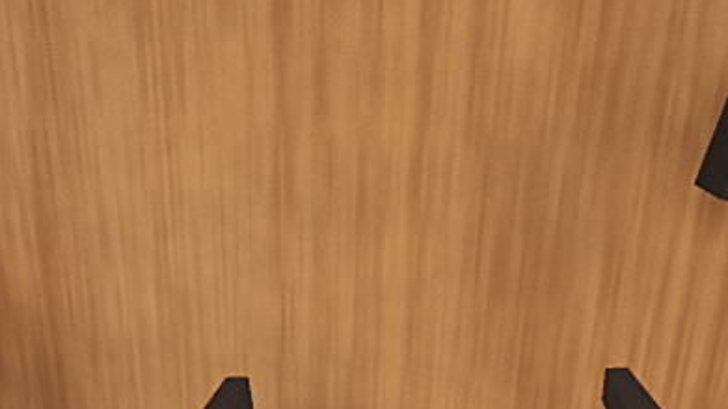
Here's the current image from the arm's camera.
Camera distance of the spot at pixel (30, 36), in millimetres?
188mm, roughly.
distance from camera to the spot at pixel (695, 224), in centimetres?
The camera is 16.0cm from the spot at pixel (695, 224).
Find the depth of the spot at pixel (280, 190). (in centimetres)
18.4cm, roughly.
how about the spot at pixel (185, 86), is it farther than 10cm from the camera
Yes.
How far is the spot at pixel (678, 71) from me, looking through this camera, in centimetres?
15.2cm.
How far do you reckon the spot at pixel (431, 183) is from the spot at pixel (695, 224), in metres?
Somewhere around 0.078m.
